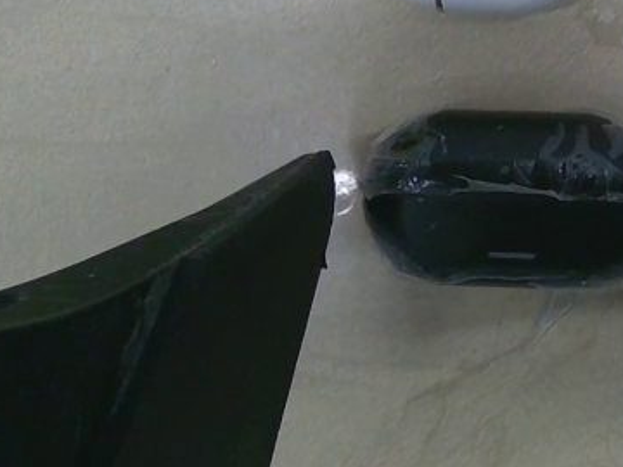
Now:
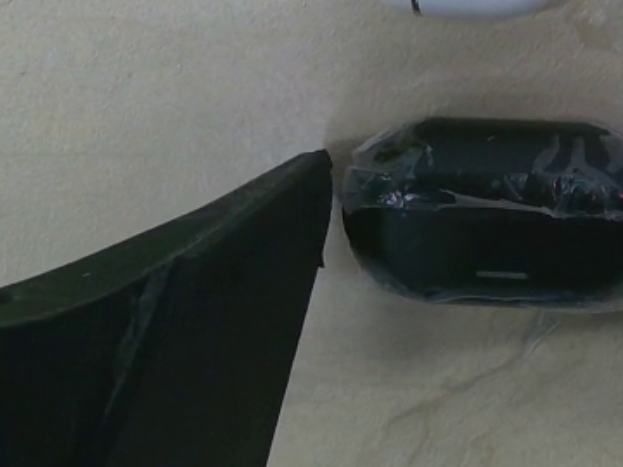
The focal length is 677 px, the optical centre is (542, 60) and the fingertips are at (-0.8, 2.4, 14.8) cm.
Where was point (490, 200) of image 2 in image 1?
[500, 185]
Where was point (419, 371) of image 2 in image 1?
[437, 351]
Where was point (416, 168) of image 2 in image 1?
[431, 156]
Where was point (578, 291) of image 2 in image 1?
[583, 270]
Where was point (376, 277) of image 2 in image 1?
[394, 260]
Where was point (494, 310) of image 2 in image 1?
[507, 291]
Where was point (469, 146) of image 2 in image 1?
[480, 135]
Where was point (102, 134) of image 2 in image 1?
[141, 124]
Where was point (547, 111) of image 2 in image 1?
[556, 103]
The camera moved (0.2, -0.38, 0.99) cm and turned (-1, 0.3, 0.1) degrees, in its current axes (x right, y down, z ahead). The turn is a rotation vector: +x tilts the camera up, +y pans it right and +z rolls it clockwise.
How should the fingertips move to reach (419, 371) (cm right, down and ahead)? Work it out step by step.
Same point in image 1: (437, 351)
Lens distortion: small
Corrected for the turn = (437, 351) rotated by (1, -0.3, -0.1) degrees = (435, 338)
Disparity in y = 338 - 371 = -33 px
Pixels from centre = 338 - 60 = 278 px
Depth = (focal length * move down - pixels from centre * move ahead) / disparity = (677 * (-0.38) - 278 * 0.99) / (-33) = (-257.26 - 275.22) / (-33) = -532.48 / (-33) = 16.1 cm
Right of the camera = (x - centre x) * depth / focal length = (419 - 542) * 16.1 / 677 = -2.9 cm
Down from the camera = (y - centre y) * depth / focal length = (371 - 60) * 16.1 / 677 = 7.4 cm
From the fingertips = (right, down, depth) - fingertips = (-2.9, 7.4, 16.1) - (-0.8, 2.4, 14.8) = (-2.1, 5.0, 1.3) cm
Would closing now pinch that exact spot? no
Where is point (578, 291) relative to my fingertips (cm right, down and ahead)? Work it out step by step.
Same point in image 1: (583, 270)
Lens distortion: small
Corrected for the turn = (583, 270) rotated by (1, -0.3, -0.1) degrees = (580, 257)
Disparity in y = 257 - 291 = -34 px
Pixels from centre = 257 - 60 = 197 px
Depth = (focal length * move down - pixels from centre * move ahead) / disparity = (677 * (-0.38) - 197 * 0.99) / (-34) = (-257.26 - 195.03) / (-34) = -452.29 / (-34) = 13.3 cm
Right of the camera = (x - centre x) * depth / focal length = (578 - 542) * 13.3 / 677 = 0.7 cm
Down from the camera = (y - centre y) * depth / focal length = (291 - 60) * 13.3 / 677 = 4.5 cm
From the fingertips = (right, down, depth) - fingertips = (0.7, 4.5, 13.3) - (-0.8, 2.4, 14.8) = (1.5, 2.1, -1.5) cm
Would closing now pinch that exact spot? maybe
